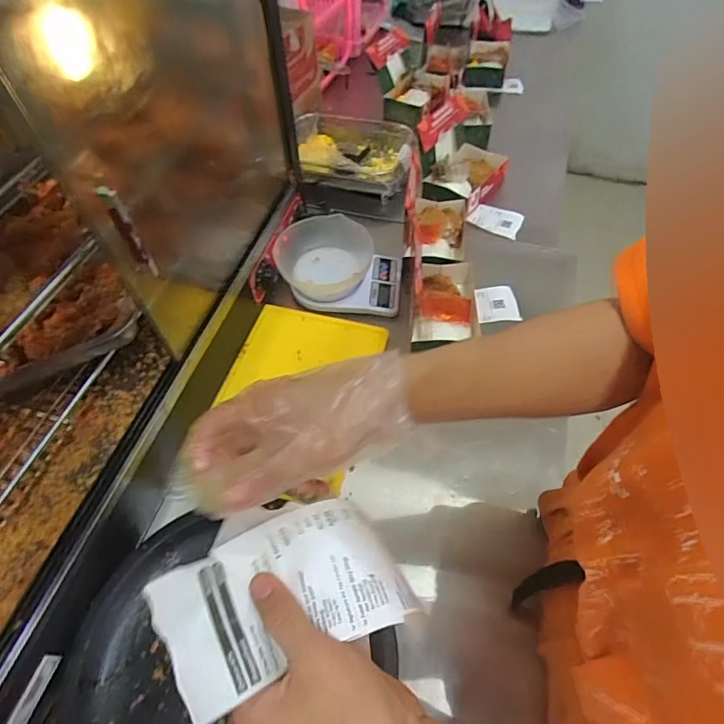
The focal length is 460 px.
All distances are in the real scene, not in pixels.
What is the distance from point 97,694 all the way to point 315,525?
0.419m

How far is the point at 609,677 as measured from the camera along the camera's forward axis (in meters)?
0.308

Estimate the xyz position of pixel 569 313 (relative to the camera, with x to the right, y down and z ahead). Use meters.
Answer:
(0.156, -0.036, 0.343)

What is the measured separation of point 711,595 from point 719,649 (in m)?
0.022

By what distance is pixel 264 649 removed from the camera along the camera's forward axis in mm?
253

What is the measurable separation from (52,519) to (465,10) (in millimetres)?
1813

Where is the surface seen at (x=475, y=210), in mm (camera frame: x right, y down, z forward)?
(233, -310, 933)

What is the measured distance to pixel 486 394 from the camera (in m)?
0.319

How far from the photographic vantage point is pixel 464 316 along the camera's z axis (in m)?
0.749

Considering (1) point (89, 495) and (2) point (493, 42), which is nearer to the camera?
(1) point (89, 495)

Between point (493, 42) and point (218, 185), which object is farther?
point (493, 42)

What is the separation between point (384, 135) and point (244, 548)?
3.380 ft

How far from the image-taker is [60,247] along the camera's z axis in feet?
1.545

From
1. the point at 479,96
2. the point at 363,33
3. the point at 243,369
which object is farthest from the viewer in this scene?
the point at 363,33

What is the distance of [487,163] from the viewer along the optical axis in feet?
3.312

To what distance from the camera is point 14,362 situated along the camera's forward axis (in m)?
0.542

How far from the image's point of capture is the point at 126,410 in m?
0.570

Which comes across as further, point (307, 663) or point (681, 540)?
point (681, 540)

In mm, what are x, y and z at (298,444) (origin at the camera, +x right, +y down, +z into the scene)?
(-36, 48, 263)

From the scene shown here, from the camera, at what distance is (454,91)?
112.6 cm

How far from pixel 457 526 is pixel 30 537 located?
564mm

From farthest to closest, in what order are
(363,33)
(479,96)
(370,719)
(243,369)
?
(363,33)
(479,96)
(243,369)
(370,719)

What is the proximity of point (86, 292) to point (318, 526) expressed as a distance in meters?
0.509
